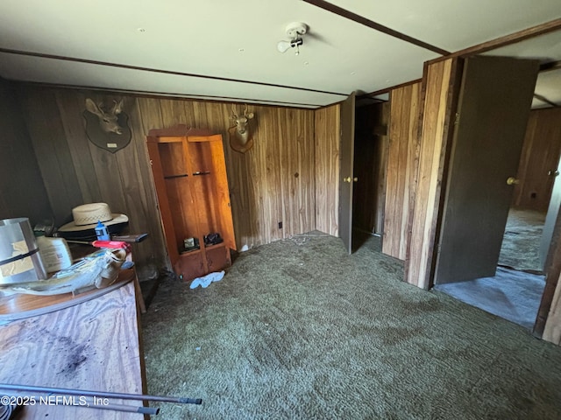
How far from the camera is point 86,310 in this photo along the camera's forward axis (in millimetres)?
835

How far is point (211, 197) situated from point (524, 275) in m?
3.57

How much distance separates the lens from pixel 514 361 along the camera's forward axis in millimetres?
1434

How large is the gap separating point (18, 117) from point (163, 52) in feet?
4.84

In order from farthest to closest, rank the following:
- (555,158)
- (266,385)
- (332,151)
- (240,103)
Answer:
(555,158)
(332,151)
(240,103)
(266,385)

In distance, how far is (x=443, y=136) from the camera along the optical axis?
1.88 m

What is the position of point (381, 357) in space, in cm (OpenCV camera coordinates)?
(69, 100, 151)

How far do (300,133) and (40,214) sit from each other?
10.4 feet

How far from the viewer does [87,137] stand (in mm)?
2195

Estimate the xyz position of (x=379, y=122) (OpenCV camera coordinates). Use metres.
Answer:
(1.52, -1.34, 3.45)

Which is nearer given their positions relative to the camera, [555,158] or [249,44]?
[249,44]

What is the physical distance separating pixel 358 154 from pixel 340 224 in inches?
48.4

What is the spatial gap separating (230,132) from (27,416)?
289cm

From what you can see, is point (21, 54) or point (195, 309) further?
point (195, 309)

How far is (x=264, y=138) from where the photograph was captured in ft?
10.7

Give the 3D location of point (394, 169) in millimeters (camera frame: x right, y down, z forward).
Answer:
(1454, -518, 2842)

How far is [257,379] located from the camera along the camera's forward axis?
1.41 m

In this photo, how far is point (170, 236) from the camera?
7.84 ft

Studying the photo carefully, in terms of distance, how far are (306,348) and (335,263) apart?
4.42 feet

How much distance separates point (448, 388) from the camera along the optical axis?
1.29 metres

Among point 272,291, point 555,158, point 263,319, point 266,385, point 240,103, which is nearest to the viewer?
point 266,385

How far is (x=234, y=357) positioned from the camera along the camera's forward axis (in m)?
1.57
